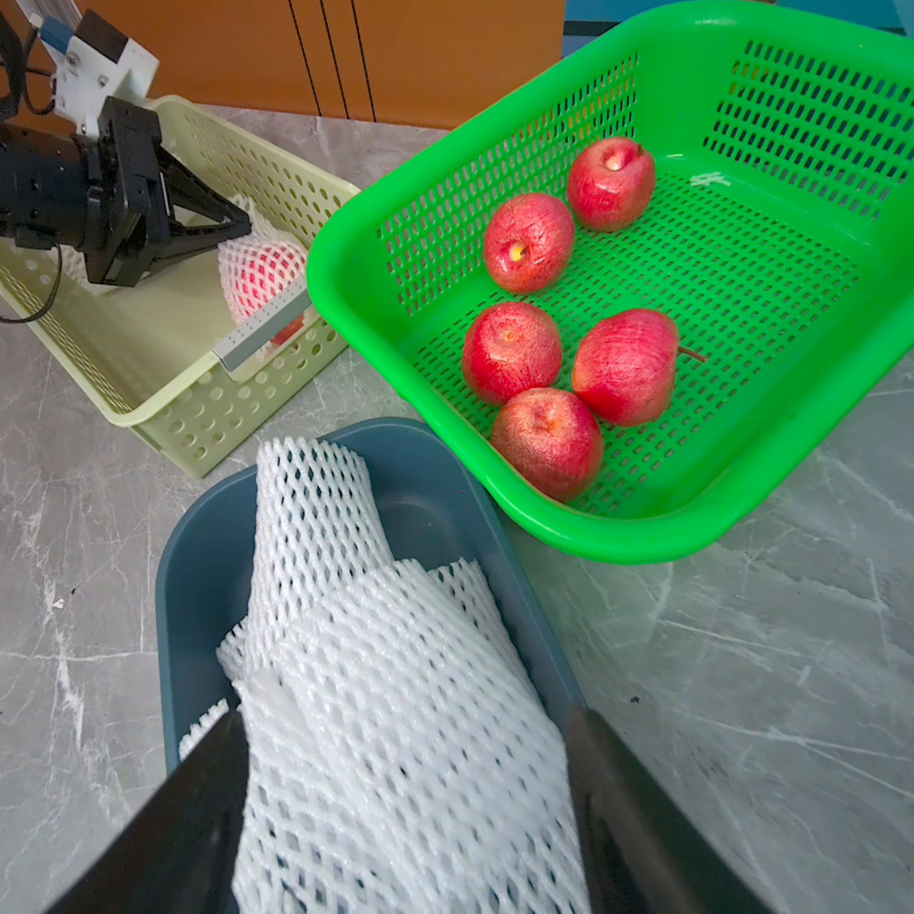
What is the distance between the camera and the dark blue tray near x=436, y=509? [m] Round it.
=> 0.31 m.
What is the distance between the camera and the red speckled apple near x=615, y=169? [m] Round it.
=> 0.37 m.
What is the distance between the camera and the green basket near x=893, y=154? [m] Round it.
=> 0.33 m.
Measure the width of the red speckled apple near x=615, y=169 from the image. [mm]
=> 60 mm.
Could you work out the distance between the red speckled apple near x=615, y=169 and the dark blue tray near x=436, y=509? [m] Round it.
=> 0.26 m.
